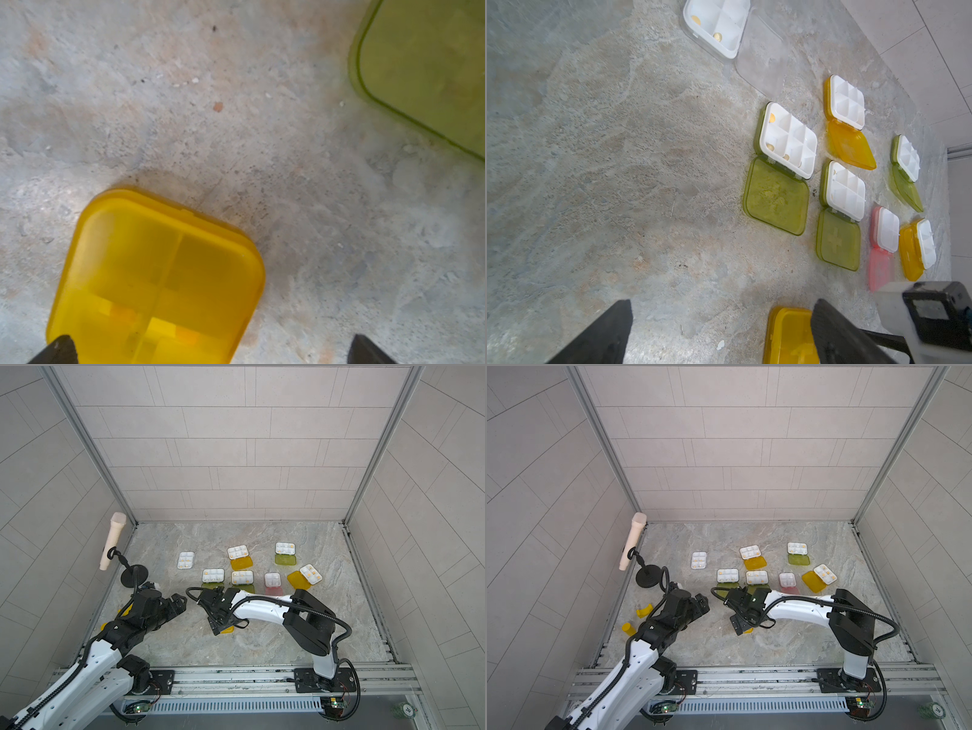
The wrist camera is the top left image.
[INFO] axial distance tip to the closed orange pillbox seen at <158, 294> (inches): 0.5
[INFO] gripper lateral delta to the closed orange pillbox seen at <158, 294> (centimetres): left by 1.9
